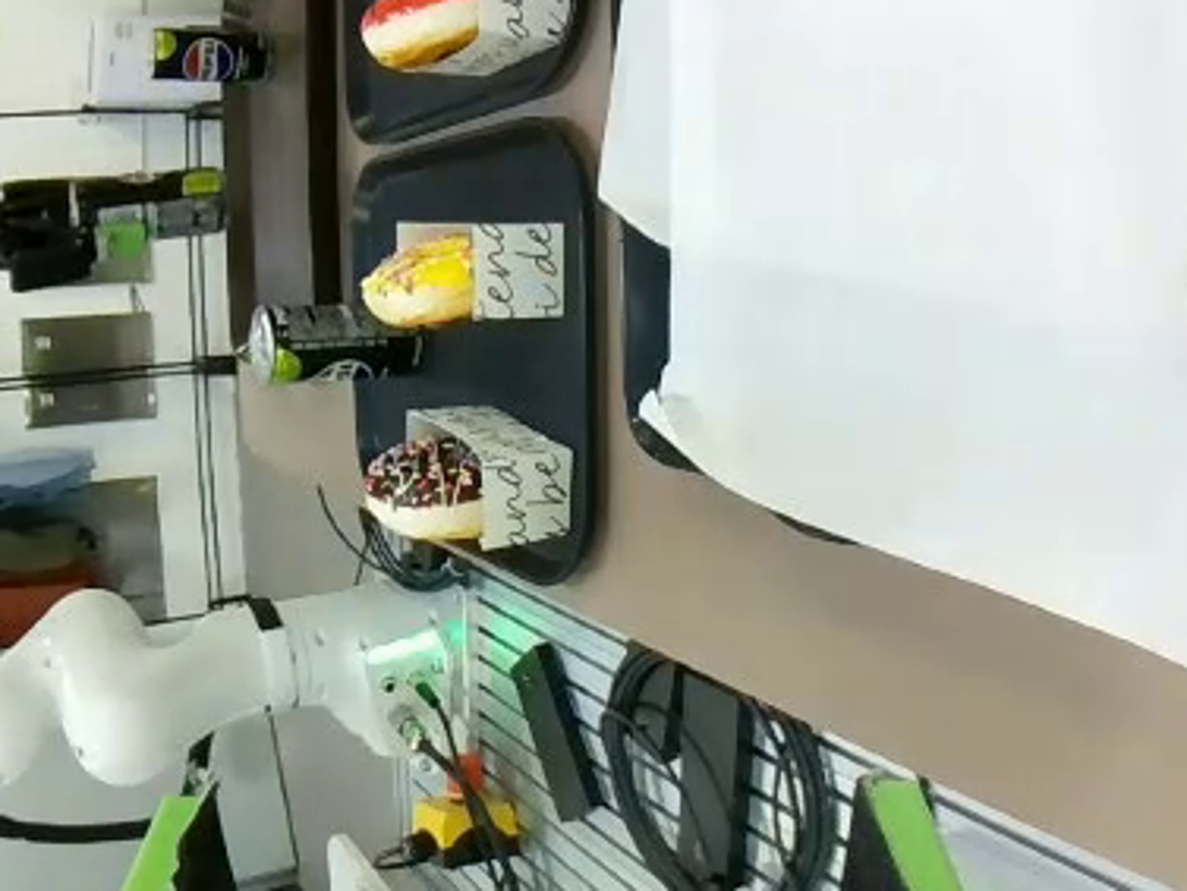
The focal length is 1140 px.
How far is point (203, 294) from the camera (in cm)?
450.6
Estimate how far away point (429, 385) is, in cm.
78.4
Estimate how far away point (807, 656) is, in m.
0.478
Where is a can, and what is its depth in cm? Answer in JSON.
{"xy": [332, 341], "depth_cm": 74.7}
